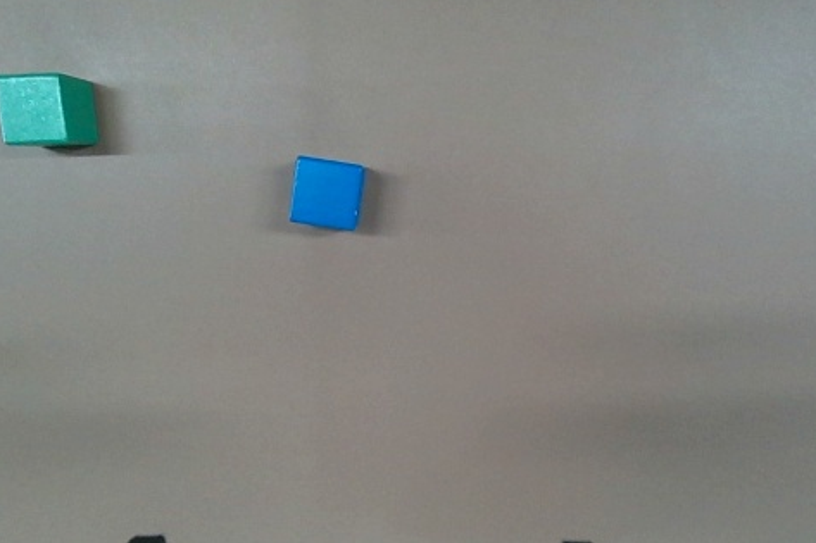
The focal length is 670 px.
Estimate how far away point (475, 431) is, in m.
0.585
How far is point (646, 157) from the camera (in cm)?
53.9
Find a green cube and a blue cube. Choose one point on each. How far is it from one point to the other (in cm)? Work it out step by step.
Green cube: at (45, 109), depth ≈ 48.9 cm
Blue cube: at (326, 192), depth ≈ 49.8 cm
Difference in the image plane ≈ 21.6 cm
Depth difference = 49.8 − 48.9 = 0.9 cm
Distance = √(difference in the image plane² + depth difference²) = √(21.6² + 0.9²) = 21.6 cm
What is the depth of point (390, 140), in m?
0.538
